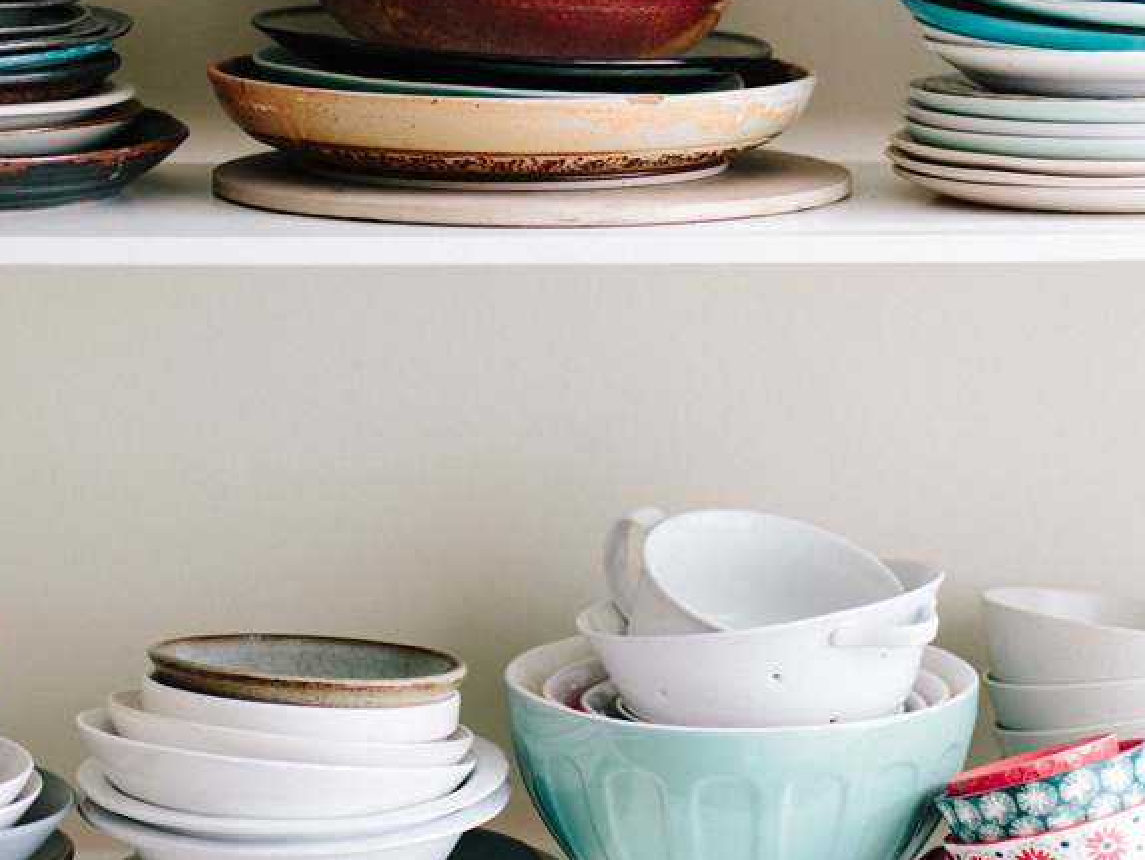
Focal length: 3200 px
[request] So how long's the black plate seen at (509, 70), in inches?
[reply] I'd say 11.2 inches.
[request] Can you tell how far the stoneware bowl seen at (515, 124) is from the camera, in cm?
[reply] About 171.1 centimeters from the camera.
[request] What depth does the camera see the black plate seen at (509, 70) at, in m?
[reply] Looks like 1.726 meters.
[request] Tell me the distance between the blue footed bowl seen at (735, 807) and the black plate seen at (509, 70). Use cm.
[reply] Close to 42.8 centimeters.
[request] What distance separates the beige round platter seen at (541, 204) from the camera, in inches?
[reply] About 68.2 inches.
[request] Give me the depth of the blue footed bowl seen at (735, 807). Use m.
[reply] The blue footed bowl seen at (735, 807) sits about 1.780 meters away.
